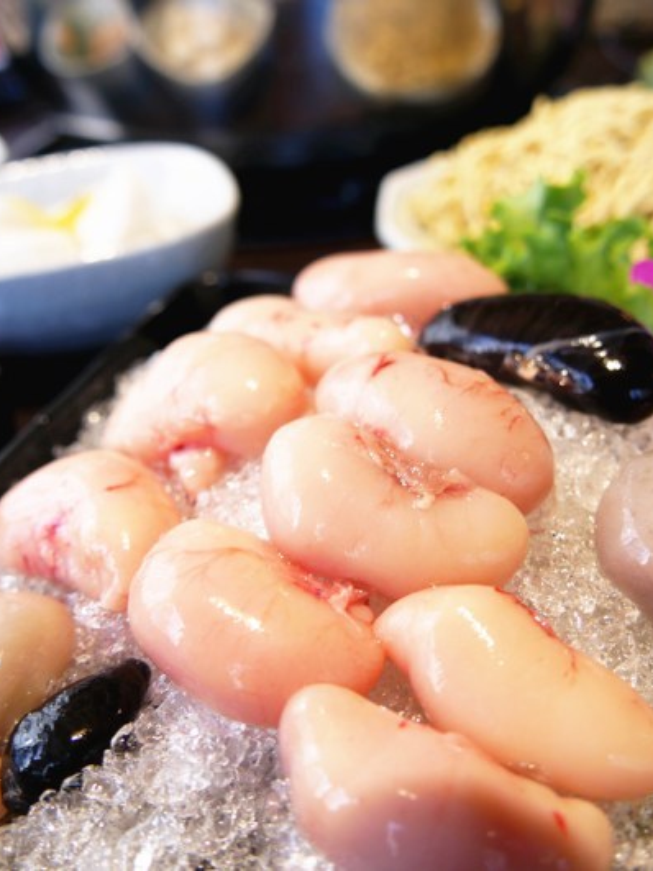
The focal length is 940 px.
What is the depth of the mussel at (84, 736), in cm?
14.9
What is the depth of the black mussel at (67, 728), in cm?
14.9
